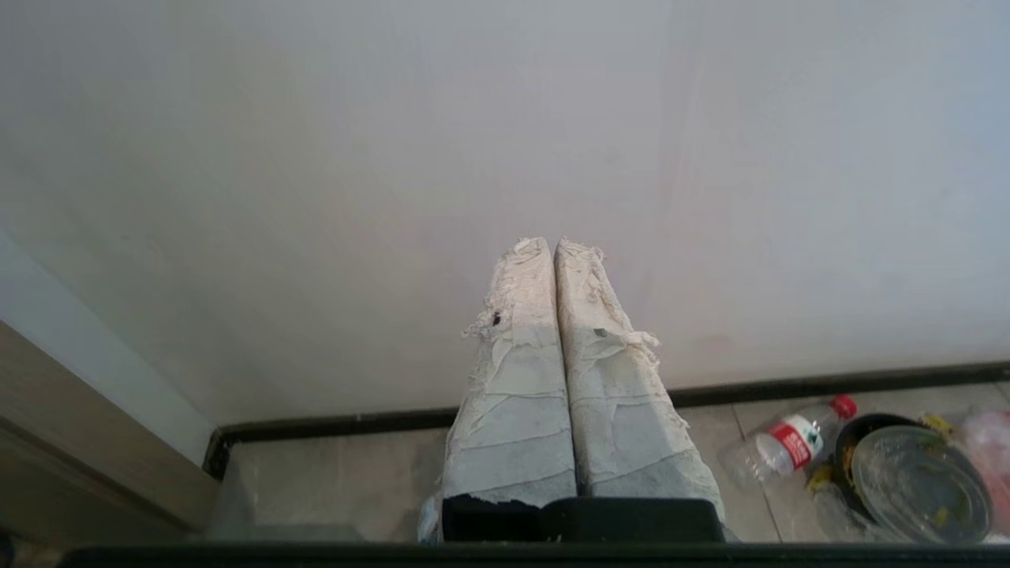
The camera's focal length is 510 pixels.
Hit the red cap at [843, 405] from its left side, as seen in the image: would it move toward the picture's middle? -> no
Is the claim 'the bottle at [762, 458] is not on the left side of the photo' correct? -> yes
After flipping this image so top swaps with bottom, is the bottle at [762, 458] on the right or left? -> right
